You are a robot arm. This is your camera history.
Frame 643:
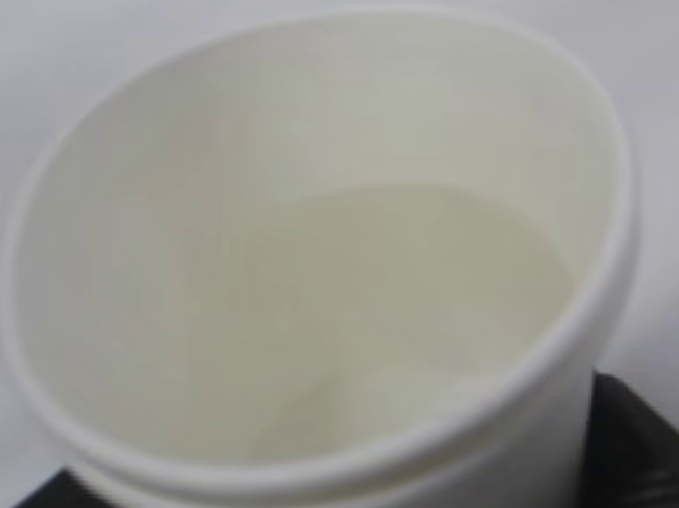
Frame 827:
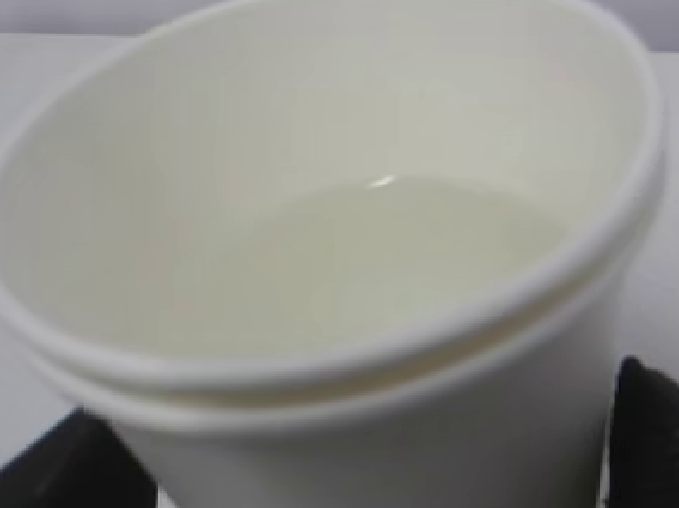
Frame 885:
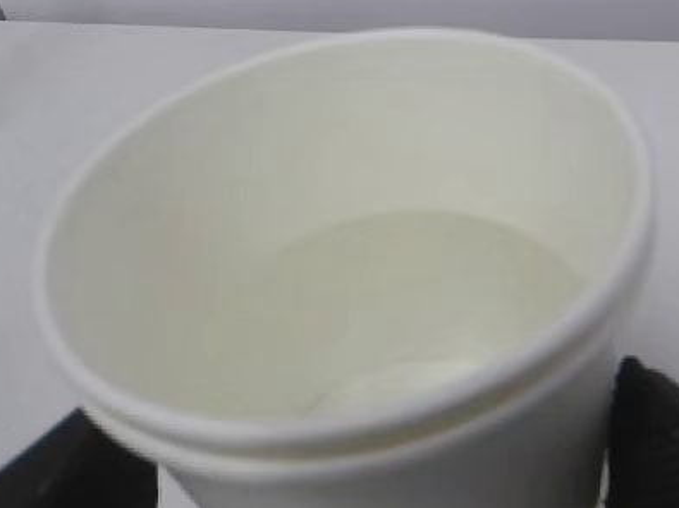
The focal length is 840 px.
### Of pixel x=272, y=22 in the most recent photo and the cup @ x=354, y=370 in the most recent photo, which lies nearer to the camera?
cup @ x=354, y=370 in the most recent photo

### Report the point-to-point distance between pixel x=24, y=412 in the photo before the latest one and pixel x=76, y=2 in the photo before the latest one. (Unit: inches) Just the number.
9.2

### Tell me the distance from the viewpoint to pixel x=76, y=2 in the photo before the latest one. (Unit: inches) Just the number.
14.8

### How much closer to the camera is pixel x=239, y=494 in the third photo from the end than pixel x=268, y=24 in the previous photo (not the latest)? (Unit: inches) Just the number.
1.8

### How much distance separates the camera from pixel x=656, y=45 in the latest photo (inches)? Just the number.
10.8

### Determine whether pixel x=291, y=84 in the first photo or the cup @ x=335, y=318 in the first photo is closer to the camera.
pixel x=291, y=84 in the first photo

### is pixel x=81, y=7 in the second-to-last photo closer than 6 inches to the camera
No

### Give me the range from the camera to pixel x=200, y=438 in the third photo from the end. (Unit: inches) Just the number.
4.7

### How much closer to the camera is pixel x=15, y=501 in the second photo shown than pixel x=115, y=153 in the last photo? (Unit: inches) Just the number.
1.2

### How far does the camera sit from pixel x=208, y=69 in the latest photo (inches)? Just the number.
13.1

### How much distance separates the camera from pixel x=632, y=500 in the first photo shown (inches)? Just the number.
3.5

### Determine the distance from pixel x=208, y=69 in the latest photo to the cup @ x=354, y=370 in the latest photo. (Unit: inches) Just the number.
8.0

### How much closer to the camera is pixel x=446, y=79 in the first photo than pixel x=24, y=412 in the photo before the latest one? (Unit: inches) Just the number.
3.6

